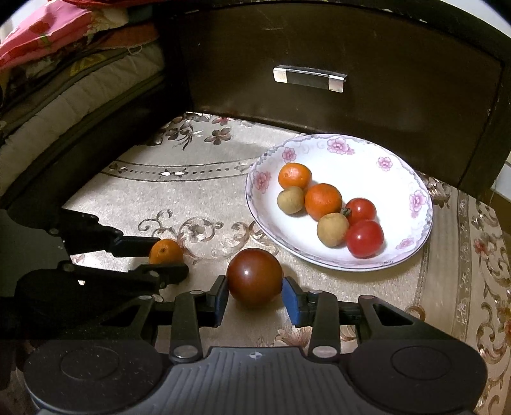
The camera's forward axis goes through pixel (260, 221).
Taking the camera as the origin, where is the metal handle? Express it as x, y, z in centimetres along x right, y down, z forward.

[6.1, -17.3, 23.6]

